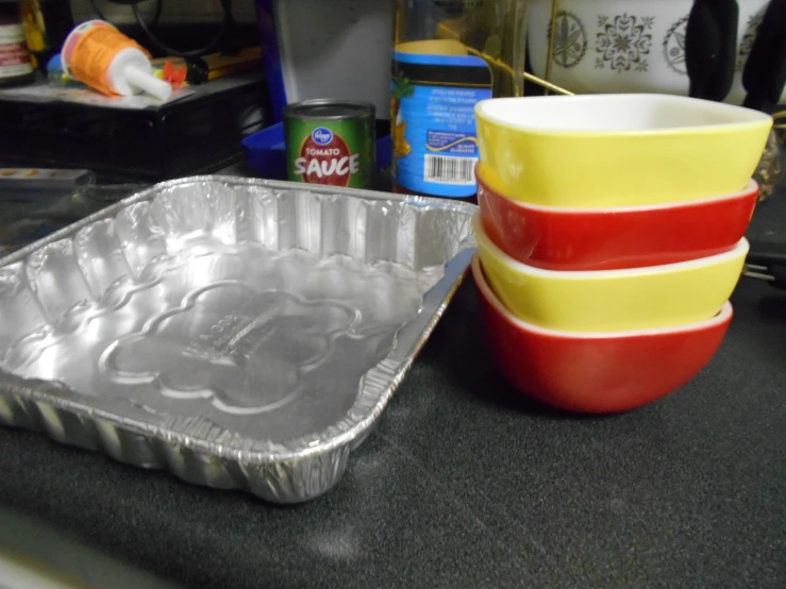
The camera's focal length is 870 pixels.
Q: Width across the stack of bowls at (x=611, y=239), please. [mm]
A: ~123 mm
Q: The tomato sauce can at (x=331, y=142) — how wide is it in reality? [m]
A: ~0.078 m
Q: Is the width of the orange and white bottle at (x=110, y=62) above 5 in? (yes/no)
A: no
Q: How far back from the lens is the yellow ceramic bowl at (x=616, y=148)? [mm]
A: ~371 mm
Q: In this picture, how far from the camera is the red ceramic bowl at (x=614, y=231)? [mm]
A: ~387 mm
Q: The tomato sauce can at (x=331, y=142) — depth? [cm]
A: ~65.5 cm
